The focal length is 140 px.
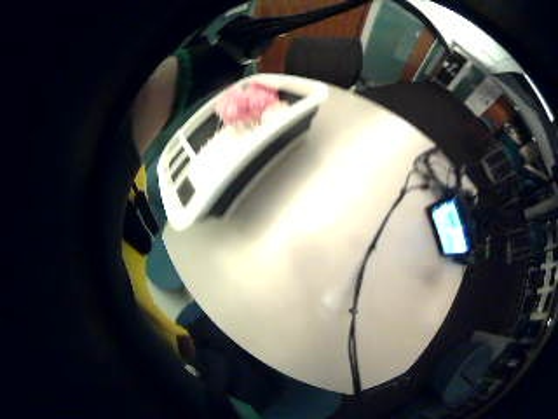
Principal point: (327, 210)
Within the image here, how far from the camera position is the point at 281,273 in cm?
22.0

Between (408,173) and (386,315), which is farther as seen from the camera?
(408,173)

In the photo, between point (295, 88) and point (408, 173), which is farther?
point (408, 173)

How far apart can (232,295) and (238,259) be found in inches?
2.87

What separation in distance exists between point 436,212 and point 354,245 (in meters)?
0.196

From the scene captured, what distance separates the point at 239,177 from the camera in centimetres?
18.9

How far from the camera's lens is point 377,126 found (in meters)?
0.355

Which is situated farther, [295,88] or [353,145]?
[353,145]

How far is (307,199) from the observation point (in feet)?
0.874

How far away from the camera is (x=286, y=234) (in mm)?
242

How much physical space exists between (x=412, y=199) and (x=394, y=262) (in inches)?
5.83

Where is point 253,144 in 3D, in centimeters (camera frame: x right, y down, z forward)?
(-8.4, -7.7, 13.8)

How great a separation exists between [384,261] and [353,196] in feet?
0.451

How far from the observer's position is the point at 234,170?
133mm

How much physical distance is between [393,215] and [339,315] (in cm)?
21.6

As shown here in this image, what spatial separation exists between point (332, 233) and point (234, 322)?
26.0 centimetres

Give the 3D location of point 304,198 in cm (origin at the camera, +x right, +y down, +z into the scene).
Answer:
(-4.3, -2.5, 26.7)

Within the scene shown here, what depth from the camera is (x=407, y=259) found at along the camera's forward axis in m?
0.244

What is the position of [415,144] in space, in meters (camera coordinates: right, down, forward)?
(0.275, -0.208, 0.355)

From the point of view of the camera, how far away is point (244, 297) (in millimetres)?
196

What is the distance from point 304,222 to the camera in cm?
25.2
